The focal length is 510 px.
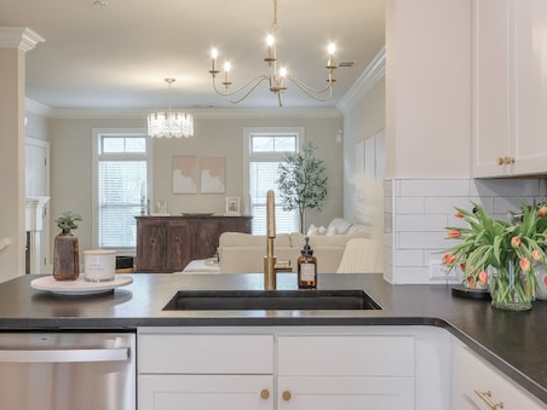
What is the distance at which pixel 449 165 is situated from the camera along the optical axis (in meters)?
2.17

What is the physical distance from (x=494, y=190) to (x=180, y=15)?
2.87m

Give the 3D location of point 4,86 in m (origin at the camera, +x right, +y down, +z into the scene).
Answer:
(-2.30, -1.01, 4.26)

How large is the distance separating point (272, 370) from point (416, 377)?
17.6 inches

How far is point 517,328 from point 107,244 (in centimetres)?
769

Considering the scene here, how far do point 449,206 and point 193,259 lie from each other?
18.8 ft

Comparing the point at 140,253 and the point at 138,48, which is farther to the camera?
the point at 140,253

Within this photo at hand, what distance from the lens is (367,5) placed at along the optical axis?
3.87 m

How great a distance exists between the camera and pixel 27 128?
7.35m

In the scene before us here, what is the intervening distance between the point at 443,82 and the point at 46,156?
7.38 metres

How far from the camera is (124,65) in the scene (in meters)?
5.52

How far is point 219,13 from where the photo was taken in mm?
3970

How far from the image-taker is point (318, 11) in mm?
3977

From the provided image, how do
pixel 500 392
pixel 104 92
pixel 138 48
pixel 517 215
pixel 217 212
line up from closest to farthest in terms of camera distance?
pixel 500 392 < pixel 517 215 < pixel 138 48 < pixel 104 92 < pixel 217 212

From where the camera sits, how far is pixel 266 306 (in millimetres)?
2022

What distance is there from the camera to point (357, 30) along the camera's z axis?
4430 mm

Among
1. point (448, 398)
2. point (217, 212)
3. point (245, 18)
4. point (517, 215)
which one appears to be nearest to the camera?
point (448, 398)

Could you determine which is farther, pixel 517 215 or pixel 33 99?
pixel 33 99

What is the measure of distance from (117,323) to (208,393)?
1.15ft

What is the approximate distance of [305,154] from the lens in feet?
26.6

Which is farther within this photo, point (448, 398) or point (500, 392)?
point (448, 398)

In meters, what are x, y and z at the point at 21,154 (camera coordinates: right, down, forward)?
(-2.19, -0.44, 4.34)

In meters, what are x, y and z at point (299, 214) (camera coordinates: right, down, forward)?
(0.41, 0.15, 8.14)
